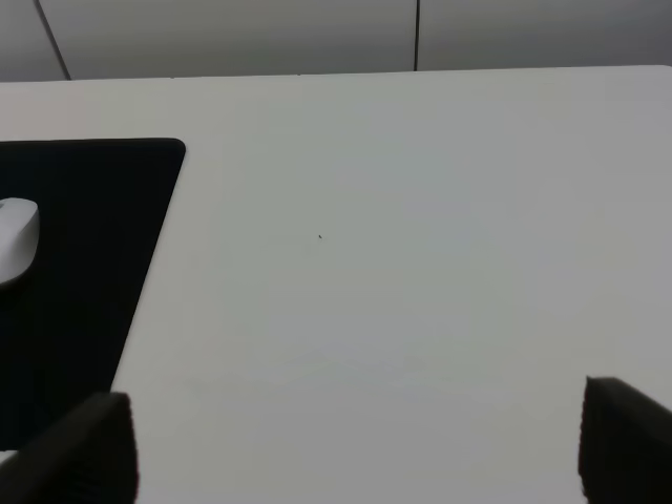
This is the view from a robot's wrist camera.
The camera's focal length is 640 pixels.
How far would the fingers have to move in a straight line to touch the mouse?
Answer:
Distance is 400 millimetres.
